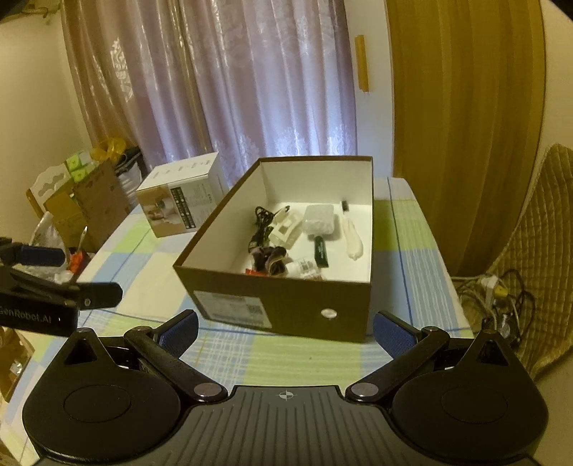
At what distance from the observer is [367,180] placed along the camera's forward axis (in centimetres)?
53.2

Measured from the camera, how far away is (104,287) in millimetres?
160

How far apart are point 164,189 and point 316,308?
415 millimetres

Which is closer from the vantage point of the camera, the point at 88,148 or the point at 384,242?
the point at 384,242

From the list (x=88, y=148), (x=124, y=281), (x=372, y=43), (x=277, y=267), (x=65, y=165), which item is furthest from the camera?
(x=88, y=148)

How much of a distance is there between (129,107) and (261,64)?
0.900 m

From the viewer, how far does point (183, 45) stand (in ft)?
3.538

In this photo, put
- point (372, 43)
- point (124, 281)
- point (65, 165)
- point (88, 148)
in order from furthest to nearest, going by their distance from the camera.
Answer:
point (88, 148) > point (65, 165) > point (372, 43) > point (124, 281)

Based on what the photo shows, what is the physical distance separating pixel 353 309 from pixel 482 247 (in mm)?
785

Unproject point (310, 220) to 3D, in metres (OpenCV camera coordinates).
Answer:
(0.046, -0.051, 0.499)

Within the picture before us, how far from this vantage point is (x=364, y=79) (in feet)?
2.626

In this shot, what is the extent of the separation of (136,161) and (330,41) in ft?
4.436

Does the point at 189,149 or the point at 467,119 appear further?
the point at 189,149

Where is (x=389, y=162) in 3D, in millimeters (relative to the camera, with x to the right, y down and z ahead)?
(286, -238, 677)

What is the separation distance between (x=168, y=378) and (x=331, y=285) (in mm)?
225

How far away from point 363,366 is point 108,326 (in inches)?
17.42

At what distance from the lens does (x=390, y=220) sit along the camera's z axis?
1.719 ft

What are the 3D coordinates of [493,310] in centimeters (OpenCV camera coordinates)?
(62.5, 18.8, 61.2)

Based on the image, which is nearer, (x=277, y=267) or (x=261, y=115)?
(x=277, y=267)

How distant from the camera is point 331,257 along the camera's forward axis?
0.467m

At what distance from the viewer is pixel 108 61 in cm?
113.6

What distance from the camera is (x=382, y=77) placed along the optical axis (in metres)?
0.585

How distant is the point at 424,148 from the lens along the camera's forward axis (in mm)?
596
